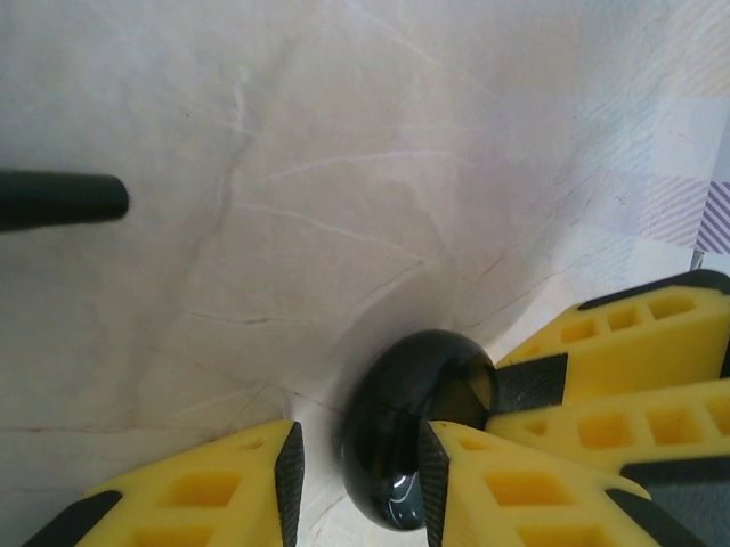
Query: Tell me if the black charging case at (x=422, y=388) is nearer to the camera than 5.9 centimetres. Return a boolean.
Result: False
Query: distance camera point (x=456, y=70)
(in cm)
Result: 10.1
Query: Camera distance of point (x=689, y=512)? (in cm)
Result: 7.7
Query: Find the depth of point (x=445, y=248). (in cm)
Result: 11.7
Query: What is the depth value of point (x=322, y=227)? (in cm)
Result: 8.5
